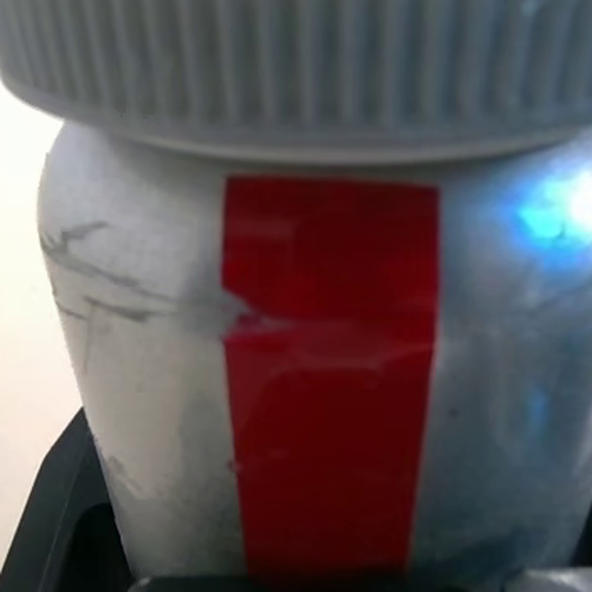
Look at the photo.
the red strip width (m): 0.016
the red strip at column 332, row 260 → the bottle at column 359, row 190 length (m): 0.006
the bottle camera depth (m): 0.049
